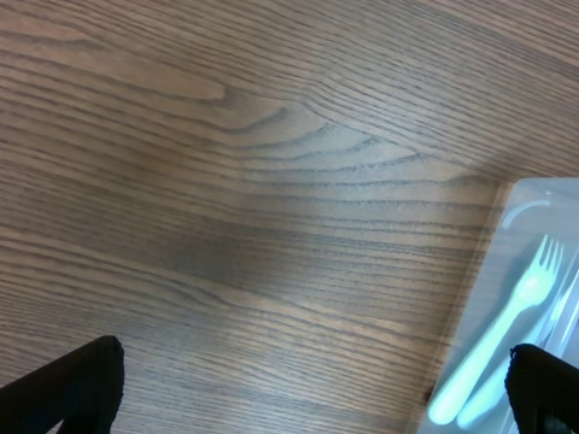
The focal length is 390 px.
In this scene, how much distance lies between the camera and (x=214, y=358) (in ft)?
0.90

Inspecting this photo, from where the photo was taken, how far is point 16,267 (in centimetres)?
25.5

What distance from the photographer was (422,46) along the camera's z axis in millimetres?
246

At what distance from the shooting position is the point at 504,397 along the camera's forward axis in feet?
0.91

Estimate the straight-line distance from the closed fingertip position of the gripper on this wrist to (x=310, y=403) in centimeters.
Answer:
21.4

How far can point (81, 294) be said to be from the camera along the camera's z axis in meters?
0.26

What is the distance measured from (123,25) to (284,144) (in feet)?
0.38

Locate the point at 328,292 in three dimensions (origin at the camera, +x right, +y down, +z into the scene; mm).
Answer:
(28, 52, 270)

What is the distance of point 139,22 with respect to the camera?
0.24 m

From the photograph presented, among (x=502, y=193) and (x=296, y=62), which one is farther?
(x=502, y=193)

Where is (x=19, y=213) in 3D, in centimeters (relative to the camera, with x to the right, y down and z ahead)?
(-16.4, -0.2, 25.0)

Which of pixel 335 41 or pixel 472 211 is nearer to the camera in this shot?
pixel 335 41

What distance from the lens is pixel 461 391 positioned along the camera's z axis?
10.94 inches

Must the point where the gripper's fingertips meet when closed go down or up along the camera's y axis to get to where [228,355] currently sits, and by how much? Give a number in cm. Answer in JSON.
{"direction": "down", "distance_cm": 6.1}

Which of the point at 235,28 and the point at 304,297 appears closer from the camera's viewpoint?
the point at 235,28

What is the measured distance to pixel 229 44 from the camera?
9.46 inches

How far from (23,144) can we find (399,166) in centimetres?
23.2

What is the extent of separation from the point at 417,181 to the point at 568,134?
11.6 centimetres

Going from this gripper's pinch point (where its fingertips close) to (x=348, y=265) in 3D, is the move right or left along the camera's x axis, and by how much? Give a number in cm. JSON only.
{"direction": "right", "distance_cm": 3.4}

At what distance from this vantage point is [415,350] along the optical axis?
0.28 meters

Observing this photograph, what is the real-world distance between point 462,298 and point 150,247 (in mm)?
220

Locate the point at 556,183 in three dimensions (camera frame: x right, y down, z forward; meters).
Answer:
(0.192, -0.024, 0.266)

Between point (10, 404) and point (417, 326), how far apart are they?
0.26 m

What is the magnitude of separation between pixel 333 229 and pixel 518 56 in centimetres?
17.1

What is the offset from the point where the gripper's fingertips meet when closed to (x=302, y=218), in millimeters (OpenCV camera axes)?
(3, -33, 165)
